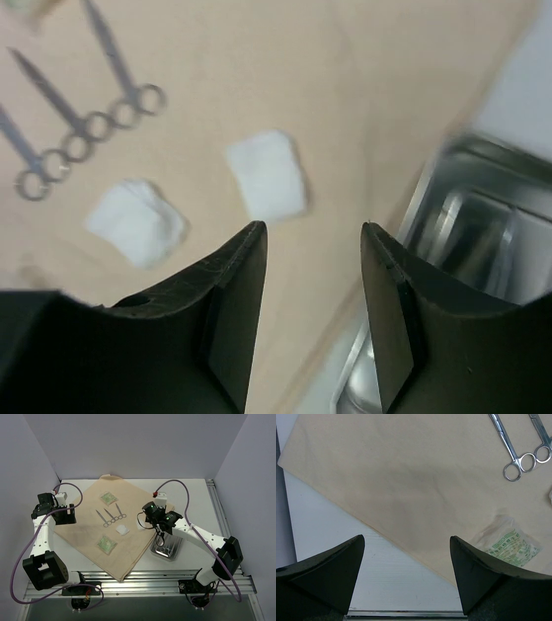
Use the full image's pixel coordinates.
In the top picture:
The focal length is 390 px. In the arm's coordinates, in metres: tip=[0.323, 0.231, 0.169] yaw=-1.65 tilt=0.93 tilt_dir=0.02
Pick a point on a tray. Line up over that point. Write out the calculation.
Tray: at (513, 226)
Spot straight below the gripper: (336, 210)
Error right in the image ≈ 0.140 m
Error up in the image ≈ -0.012 m
Image right, in the arm's axes = (cos(yaw), sin(yaw)) = (cos(-1.65), sin(-1.65)) = (-0.079, -0.997)
Image up, in the arm's axes = (-sin(yaw), cos(yaw)) = (0.997, -0.079)
Move = error right × image right + error up × image up = 0.140 × (-0.079, -0.997) + (-0.012) × (0.997, -0.079) = (-0.023, -0.139) m
Target = tip + move = (0.323, 0.231) + (-0.023, -0.139) = (0.300, 0.092) m
Distance to move = √((-0.023)² + (-0.139)²) = 0.141 m
Already lined up (within 0.02 m)? 0.141 ≥ 0.02, so no
